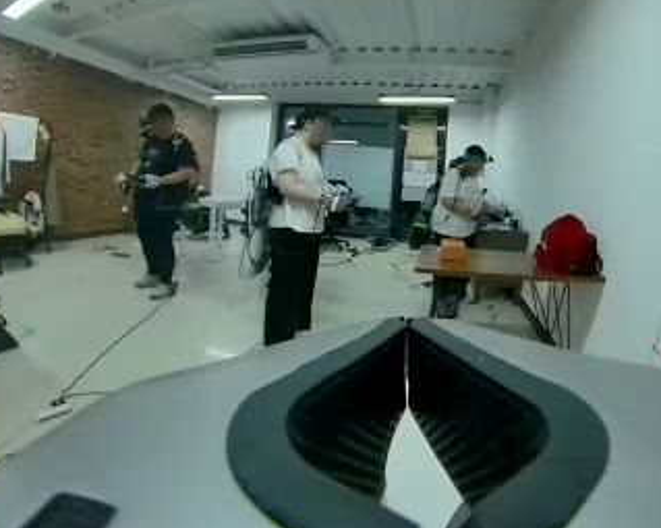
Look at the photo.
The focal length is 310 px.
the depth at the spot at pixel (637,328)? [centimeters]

95.4

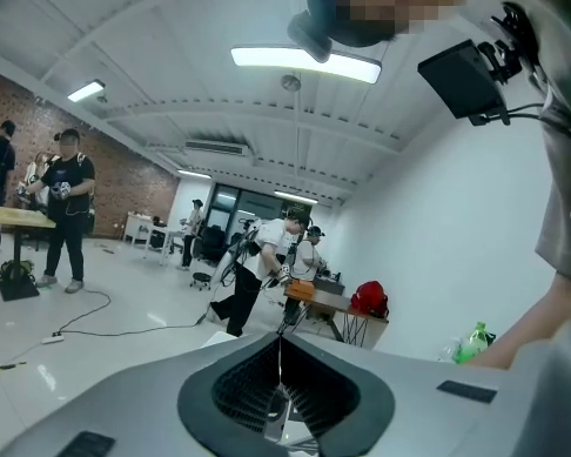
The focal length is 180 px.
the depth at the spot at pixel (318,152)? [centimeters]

314.3

